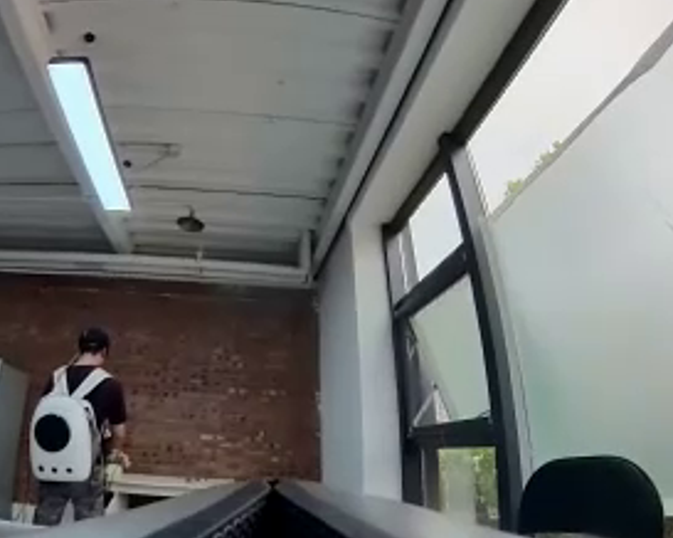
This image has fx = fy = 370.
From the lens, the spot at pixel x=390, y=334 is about 2.36 m away.
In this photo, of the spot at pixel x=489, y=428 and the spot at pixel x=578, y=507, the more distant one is the spot at pixel x=489, y=428.
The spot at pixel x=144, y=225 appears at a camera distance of 2.96 m.
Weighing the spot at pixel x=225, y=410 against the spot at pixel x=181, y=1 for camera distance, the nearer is the spot at pixel x=181, y=1.
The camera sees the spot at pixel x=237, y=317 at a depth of 3.23 m.
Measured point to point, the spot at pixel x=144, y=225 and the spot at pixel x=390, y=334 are 2.24 m apart.
